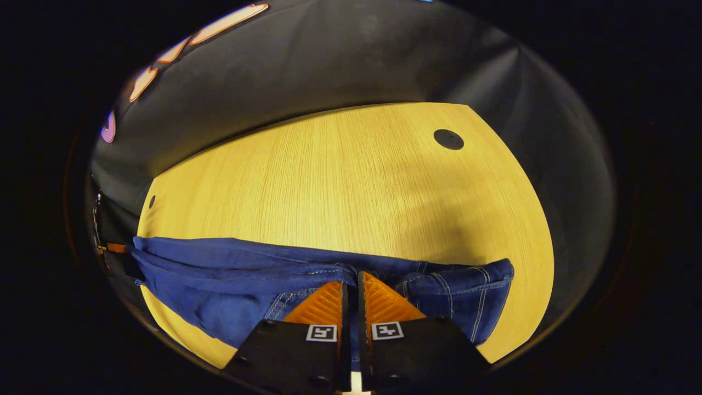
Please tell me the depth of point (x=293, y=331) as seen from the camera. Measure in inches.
2.4 inches
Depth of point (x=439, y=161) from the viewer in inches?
9.2 inches
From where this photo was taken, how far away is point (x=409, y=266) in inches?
6.6 inches
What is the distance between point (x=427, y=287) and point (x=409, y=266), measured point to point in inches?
1.4 inches
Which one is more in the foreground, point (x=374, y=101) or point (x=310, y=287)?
point (x=310, y=287)
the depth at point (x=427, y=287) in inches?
5.5 inches
